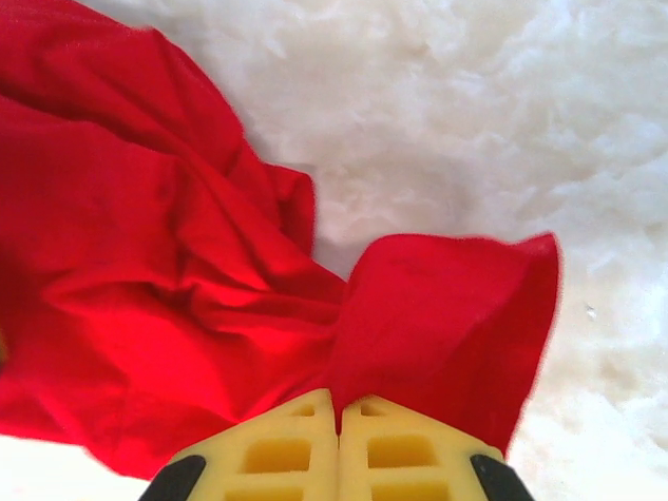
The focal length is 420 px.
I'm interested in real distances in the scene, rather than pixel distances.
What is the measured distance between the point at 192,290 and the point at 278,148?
9.6cm

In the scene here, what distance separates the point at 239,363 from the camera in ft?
0.717

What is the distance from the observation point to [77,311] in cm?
20.7

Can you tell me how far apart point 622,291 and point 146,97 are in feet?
0.920

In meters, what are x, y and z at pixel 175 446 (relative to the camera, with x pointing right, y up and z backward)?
(-0.083, -0.103, -0.214)

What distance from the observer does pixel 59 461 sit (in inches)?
9.46

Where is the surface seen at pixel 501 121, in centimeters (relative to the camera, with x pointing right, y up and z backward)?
(9.7, 7.4, -24.0)

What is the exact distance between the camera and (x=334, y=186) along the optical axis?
0.244 metres

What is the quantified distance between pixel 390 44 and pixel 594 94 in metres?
0.121

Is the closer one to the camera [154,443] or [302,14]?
[154,443]

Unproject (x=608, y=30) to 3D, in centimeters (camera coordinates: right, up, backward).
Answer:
(15.9, 12.8, -24.0)

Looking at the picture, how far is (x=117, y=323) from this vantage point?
210 mm

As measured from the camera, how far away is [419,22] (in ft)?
0.813

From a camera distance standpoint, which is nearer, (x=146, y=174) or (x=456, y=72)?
(x=146, y=174)

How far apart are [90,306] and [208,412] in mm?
82

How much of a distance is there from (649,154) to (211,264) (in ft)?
0.823

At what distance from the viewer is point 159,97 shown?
22.2 centimetres

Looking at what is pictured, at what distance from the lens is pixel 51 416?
0.223 metres

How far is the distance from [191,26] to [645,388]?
13.28 inches

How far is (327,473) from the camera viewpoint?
6.0cm

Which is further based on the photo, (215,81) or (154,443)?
(215,81)
